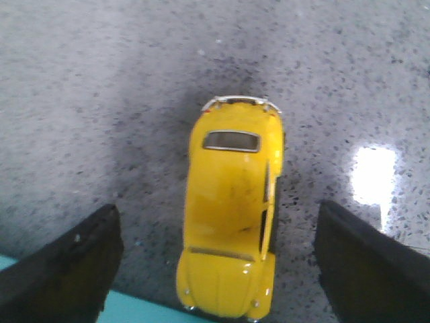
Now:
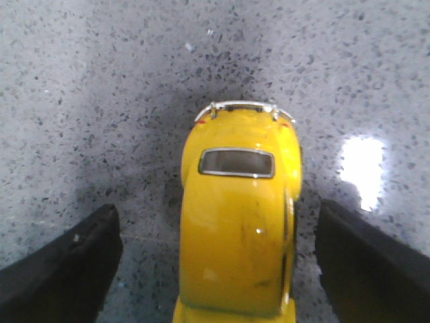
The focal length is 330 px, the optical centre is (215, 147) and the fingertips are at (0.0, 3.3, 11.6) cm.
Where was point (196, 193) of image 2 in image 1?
[199, 163]
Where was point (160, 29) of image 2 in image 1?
[179, 38]
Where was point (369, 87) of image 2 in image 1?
[343, 87]
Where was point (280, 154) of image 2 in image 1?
[266, 136]
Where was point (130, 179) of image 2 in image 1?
[149, 157]
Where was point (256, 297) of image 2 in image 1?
[241, 241]
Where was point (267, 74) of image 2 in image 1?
[263, 75]
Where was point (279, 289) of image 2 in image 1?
[259, 236]
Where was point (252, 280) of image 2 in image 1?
[238, 228]
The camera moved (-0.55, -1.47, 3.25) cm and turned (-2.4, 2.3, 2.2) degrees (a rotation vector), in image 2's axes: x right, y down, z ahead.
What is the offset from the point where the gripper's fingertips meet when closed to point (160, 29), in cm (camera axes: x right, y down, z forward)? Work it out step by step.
Match in image 1: (179, 38)
Lens distortion: small
Without the rotation = (179, 38) rotated by (2.4, -2.3, -2.2) degrees = (160, 24)
Shift in y = 24 - 29 = -5 px, too small to triangulate
Depth by eye ≈ 14.5 cm
Right of the camera = (x - centre x) × depth / focal length = (160 - 215) × 14.5 / 330 = -2.4 cm
Down from the camera = (y - centre y) × depth / focal length = (29 - 147) × 14.5 / 330 = -5.2 cm
Offset = (right, down, depth) - fingertips = (-2.4, -5.2, 14.5) - (0.0, 3.3, 11.6) = (-2.4, -8.5, 2.9) cm
Would the fingertips close on that exact spot? no
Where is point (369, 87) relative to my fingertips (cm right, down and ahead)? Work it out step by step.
Match in image 1: (343, 87)
Lens distortion: small
Without the rotation = (343, 87) rotated by (2.4, -2.3, -2.2) degrees = (326, 69)
Shift in x = 326 - 369 = -43 px
Pixels from centre = 326 - 215 = 111 px
Depth = (focal length × move right - pixels from centre × move ahead) / shift = (330 × (-0.55) - 111 × 3.25) / (-43) = (-181.5 - 360.75) / (-43) = -542.25 / (-43) = 12.6 cm
Right of the camera = (x - centre x) × depth / focal length = (369 - 215) × 12.6 / 330 = 5.9 cm
Down from the camera = (y - centre y) × depth / focal length = (87 - 147) × 12.6 / 330 = -2.3 cm
Offset = (right, down, depth) - fingertips = (5.9, -2.3, 12.6) - (0.0, 3.3, 11.6) = (5.9, -5.6, 1.0) cm
Would the fingertips close on that exact spot? no
